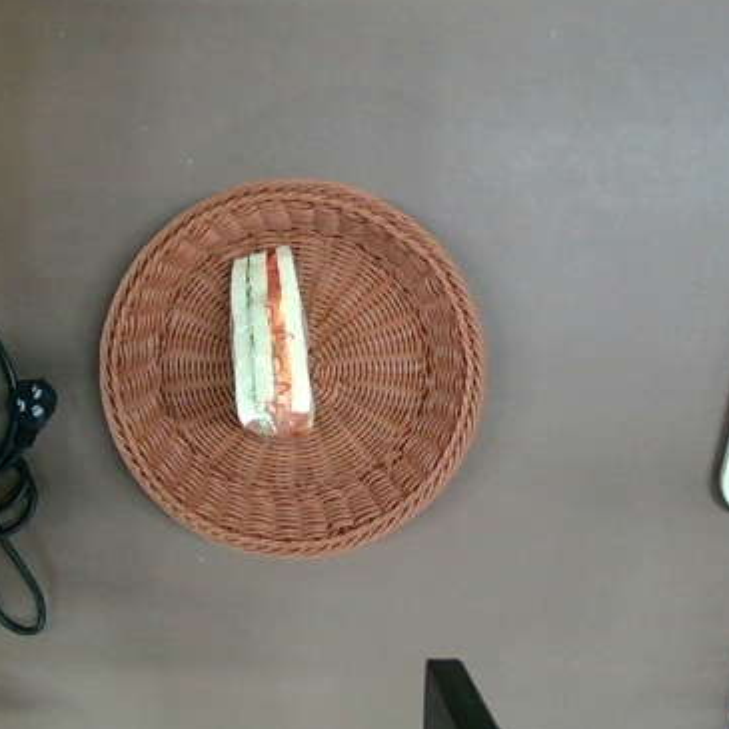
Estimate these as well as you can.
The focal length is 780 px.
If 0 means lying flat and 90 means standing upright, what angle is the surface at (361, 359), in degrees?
approx. 1°
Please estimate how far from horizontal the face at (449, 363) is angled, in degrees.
approx. 55°
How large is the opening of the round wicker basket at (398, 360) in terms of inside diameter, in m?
approx. 0.273 metres
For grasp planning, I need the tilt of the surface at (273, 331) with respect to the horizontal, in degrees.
approx. 42°
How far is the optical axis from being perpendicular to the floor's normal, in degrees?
approx. 79°
